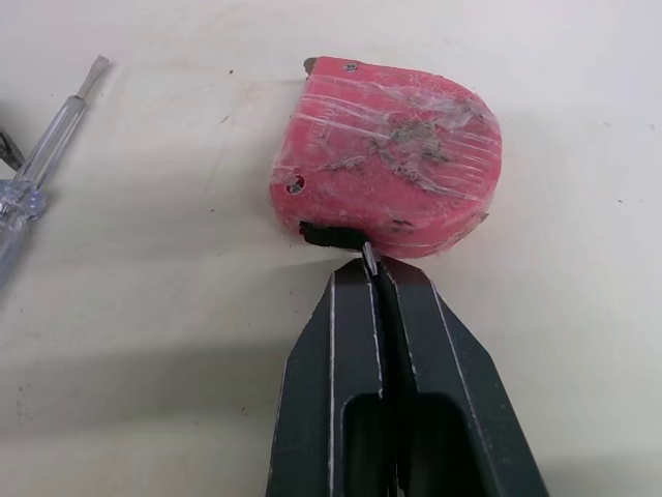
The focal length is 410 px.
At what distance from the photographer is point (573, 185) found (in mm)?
115

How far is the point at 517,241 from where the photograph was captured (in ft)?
0.346

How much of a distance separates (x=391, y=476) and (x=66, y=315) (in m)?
0.083

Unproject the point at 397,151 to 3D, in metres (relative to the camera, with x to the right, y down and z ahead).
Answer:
(0.018, -0.024, 0.105)

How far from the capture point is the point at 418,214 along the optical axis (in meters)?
0.094

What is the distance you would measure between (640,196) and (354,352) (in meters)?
0.104

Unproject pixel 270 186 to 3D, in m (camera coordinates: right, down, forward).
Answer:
(-0.015, -0.015, 0.102)

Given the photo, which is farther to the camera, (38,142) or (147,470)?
(38,142)

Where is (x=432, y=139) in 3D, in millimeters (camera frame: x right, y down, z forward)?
(28, -29, 107)

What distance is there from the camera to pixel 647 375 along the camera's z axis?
89mm

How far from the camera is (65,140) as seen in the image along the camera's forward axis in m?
0.123

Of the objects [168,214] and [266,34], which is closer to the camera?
[168,214]

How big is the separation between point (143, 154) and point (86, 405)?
0.234ft

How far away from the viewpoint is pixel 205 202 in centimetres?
11.3

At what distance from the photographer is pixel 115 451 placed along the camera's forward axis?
0.081 m

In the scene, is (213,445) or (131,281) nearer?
(213,445)

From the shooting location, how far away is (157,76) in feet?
0.459

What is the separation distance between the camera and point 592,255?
0.342ft

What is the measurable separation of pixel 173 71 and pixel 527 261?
12.9cm

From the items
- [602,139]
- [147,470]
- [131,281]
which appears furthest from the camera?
[602,139]

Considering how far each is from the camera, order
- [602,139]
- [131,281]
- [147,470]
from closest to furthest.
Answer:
1. [147,470]
2. [131,281]
3. [602,139]

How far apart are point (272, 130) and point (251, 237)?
0.039 m

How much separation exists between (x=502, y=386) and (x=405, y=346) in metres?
0.015
